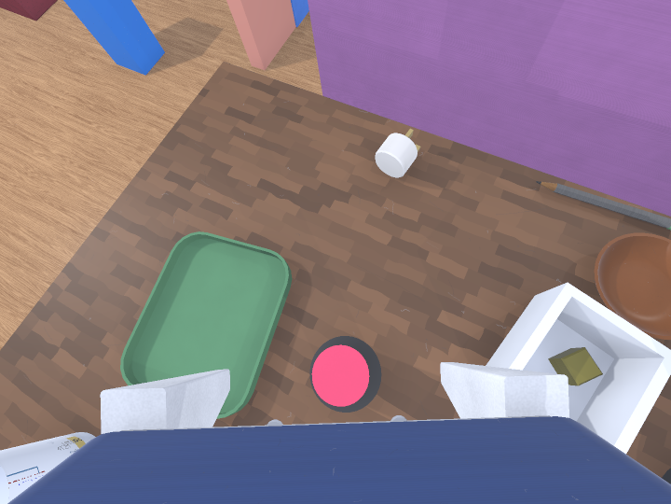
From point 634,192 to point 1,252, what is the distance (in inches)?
72.79

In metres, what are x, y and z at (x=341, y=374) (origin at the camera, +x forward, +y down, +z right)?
(0.169, 0.064, 0.003)

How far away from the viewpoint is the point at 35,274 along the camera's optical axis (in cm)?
112.8

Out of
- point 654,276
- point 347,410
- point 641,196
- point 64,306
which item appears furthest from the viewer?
point 641,196

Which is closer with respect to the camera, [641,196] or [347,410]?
[347,410]

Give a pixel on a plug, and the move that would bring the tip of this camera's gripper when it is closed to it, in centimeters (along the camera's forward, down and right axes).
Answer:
(397,154), offset (17.6, -15.6, 6.2)

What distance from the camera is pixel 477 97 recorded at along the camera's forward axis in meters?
0.583

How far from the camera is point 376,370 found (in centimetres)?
19.9

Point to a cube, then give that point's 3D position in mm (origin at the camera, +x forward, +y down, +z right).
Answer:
(576,366), at (263, 92, 195)

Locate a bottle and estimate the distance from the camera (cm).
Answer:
(345, 374), 16.9 cm

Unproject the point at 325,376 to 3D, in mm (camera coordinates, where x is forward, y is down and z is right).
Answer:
(170, 65, -5)

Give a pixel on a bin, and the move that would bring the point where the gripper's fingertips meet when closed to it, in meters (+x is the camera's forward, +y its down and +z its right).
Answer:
(610, 347), offset (0.122, 0.023, 0.231)

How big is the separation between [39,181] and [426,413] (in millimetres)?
1620

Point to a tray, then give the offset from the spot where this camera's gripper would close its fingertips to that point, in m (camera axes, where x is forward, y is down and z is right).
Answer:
[210,315], offset (0.175, 0.007, -0.126)

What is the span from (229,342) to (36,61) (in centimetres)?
197.0

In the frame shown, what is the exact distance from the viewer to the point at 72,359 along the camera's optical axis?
328 mm

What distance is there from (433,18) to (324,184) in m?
0.350

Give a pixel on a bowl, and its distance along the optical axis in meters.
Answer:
(637, 281), 0.301 meters

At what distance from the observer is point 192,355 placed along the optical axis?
31.6 cm

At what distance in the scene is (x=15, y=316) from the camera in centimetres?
108.3

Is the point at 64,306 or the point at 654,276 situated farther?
the point at 64,306

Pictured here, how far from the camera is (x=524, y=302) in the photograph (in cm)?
30.7

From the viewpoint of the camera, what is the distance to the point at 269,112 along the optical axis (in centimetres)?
40.9
